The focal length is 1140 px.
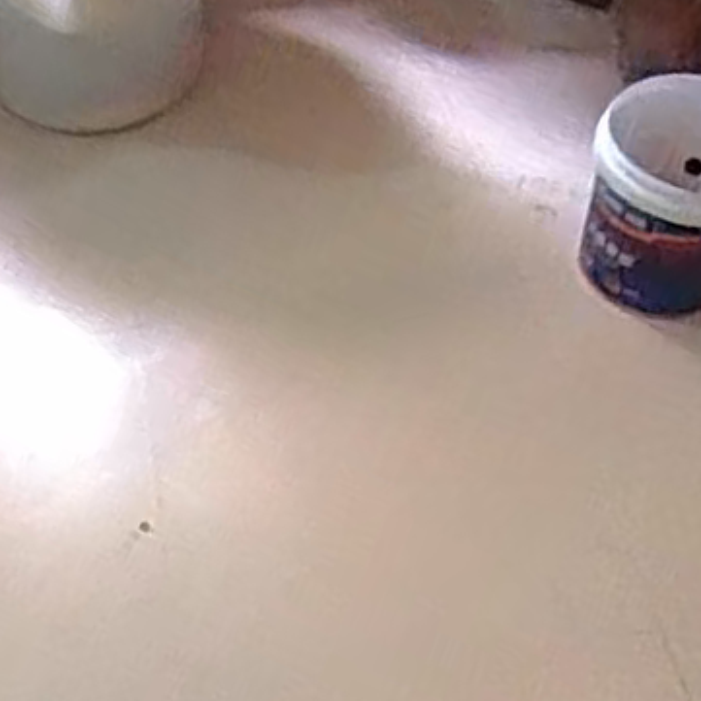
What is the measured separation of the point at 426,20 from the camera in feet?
7.972

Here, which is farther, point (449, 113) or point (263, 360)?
point (449, 113)

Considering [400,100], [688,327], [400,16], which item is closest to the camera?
[688,327]

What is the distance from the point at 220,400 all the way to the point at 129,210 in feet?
1.157

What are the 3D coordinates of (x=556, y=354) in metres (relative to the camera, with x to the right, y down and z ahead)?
(0.317, 0.007, 1.789)

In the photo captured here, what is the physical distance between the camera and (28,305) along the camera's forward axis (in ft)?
5.709

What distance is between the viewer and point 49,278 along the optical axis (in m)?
1.780

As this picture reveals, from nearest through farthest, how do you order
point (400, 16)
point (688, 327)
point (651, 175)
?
point (651, 175), point (688, 327), point (400, 16)

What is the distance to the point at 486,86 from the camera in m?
2.046

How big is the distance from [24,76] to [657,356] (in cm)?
110.4

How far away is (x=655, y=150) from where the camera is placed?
157.0 centimetres

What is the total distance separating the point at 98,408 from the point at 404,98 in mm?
798

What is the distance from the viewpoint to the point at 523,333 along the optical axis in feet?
5.918

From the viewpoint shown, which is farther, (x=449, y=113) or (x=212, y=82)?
(x=449, y=113)

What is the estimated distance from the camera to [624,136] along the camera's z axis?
156.6 cm

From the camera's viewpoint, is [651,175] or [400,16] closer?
[651,175]

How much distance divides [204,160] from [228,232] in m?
0.121

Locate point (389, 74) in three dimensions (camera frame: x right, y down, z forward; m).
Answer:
(0.067, -0.489, 2.057)

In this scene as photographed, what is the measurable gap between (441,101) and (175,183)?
1.690ft

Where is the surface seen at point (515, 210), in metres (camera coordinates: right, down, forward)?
(0.259, -0.220, 1.835)

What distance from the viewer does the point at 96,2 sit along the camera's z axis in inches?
65.70

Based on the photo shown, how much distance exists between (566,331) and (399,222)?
0.315 meters

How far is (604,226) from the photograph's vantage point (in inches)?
65.12
